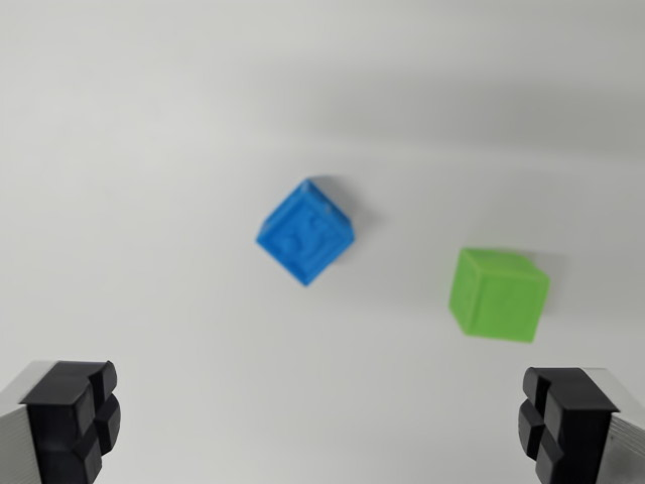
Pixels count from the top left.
The range from the camera to the surface at (0,371) is 46.1cm.
The surface at (616,178) sits 41.9cm from the camera.
The range from the camera to the surface at (382,196) is 42.1cm.
